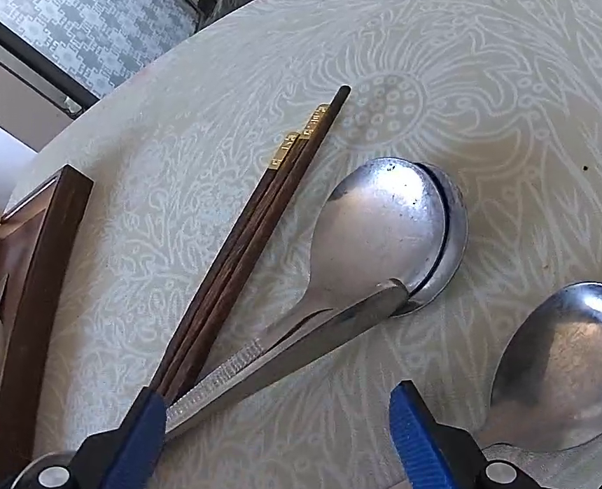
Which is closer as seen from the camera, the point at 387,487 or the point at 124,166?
the point at 387,487

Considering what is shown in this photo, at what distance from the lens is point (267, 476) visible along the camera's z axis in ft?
0.437

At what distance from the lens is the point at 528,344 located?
0.102 meters

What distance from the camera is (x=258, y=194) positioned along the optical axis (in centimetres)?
19.1

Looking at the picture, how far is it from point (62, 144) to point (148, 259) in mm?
293

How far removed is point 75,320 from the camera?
241 mm

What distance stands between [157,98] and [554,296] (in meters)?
0.320

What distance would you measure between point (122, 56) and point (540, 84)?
1226mm

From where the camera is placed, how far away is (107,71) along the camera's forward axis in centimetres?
101.7

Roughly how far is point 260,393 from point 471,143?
125mm

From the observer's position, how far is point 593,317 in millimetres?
89

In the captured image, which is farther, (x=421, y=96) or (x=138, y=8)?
(x=138, y=8)

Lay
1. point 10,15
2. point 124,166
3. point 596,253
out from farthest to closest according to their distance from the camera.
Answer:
point 10,15, point 124,166, point 596,253

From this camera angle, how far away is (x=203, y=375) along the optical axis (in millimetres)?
168

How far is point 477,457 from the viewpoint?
80 mm

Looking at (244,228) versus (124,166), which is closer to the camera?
(244,228)

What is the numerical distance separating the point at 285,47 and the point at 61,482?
0.263 m

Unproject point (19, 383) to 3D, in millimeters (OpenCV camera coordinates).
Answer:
(-177, 85, 217)

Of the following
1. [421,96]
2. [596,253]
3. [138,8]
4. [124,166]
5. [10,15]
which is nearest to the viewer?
[596,253]

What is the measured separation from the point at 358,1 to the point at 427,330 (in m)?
0.217

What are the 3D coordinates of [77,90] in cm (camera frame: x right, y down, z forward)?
(-53.4, -38.6, 89.7)

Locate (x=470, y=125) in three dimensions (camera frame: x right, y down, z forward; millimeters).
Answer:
(68, -48, 159)

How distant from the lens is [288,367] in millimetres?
142
